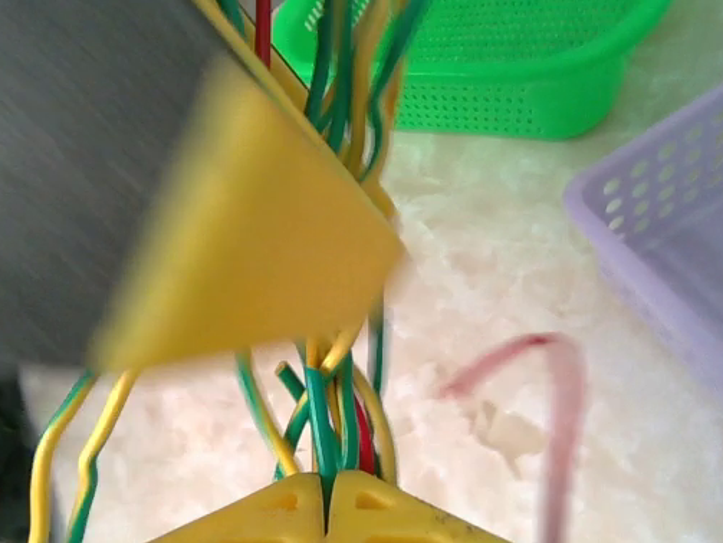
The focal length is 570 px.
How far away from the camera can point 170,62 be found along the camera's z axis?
4.8 cm

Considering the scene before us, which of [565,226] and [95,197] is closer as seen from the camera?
[95,197]

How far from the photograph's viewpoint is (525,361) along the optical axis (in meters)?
0.325

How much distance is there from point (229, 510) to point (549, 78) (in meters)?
0.287

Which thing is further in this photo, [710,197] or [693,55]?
[693,55]

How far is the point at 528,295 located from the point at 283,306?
0.299m

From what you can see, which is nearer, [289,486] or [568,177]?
[289,486]

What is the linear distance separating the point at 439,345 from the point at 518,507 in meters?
0.102

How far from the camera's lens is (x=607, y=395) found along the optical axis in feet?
0.983

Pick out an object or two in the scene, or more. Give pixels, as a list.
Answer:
- cables [332,400]

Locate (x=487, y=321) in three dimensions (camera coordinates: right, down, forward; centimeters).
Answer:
(7.6, 3.0, 34.6)

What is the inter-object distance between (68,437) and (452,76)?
38.6cm

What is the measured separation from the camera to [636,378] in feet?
0.979

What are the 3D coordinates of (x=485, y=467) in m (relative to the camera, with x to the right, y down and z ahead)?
(0.066, 0.105, 0.303)

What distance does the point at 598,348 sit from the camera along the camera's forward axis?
0.313 m

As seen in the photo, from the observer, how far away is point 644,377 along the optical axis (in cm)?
29.7

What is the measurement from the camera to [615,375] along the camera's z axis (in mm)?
303

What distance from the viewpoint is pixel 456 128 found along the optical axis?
41.1 centimetres
